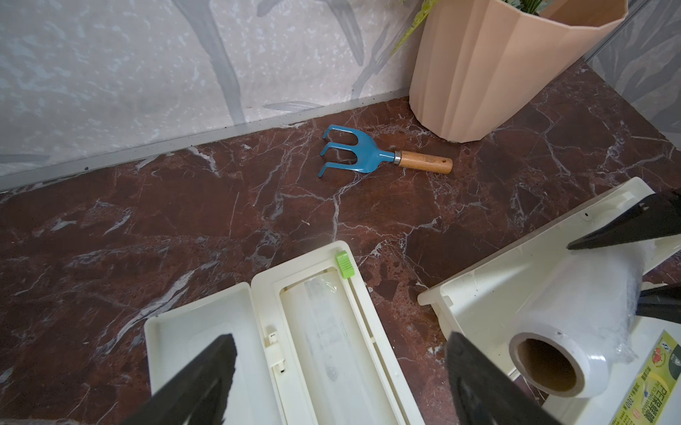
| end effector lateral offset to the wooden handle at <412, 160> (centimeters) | 10.6 right |
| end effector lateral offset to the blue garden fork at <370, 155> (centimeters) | 4.4 right |
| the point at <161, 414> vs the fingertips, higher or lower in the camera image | lower |
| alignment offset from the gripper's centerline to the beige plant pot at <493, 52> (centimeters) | 16.5 right, 11.5 up |
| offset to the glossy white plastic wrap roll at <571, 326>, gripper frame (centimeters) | 14.3 right, 3.8 down, 3.8 forward |
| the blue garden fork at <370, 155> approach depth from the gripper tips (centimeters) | 27.7 |
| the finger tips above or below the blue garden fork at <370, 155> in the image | below |
